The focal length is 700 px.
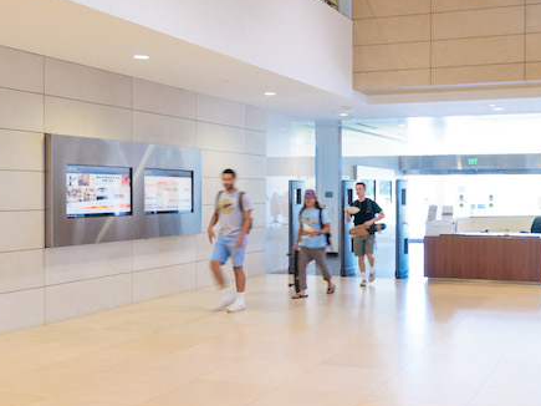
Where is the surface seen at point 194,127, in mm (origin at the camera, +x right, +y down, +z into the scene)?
(-1105, -1172, 11119)

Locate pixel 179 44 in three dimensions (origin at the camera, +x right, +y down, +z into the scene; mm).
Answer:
(-925, -1698, 7679)

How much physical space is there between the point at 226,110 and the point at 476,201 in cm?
905

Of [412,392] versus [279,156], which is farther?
[279,156]

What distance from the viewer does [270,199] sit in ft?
43.3

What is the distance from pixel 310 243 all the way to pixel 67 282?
134 inches

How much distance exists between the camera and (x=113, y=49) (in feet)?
26.4

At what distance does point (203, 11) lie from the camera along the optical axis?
7.75 m

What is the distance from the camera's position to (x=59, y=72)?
28.9 ft

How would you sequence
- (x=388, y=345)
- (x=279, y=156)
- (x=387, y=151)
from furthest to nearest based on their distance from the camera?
(x=387, y=151), (x=279, y=156), (x=388, y=345)

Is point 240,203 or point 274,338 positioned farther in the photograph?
point 240,203

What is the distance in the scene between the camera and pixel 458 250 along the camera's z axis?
1203 centimetres

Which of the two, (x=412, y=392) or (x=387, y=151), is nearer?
(x=412, y=392)

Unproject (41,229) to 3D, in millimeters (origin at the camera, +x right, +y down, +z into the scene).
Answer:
(-2568, 291, 8700)

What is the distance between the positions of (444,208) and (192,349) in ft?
21.7

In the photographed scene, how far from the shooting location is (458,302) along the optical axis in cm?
981

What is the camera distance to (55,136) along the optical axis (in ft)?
28.6

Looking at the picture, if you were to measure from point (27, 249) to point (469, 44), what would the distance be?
678cm

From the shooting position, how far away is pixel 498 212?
60.7 ft

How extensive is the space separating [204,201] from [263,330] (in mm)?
3644

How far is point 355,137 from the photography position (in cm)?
1496

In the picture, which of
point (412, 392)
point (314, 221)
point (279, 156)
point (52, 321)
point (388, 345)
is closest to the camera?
point (412, 392)

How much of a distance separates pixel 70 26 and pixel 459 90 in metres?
6.42
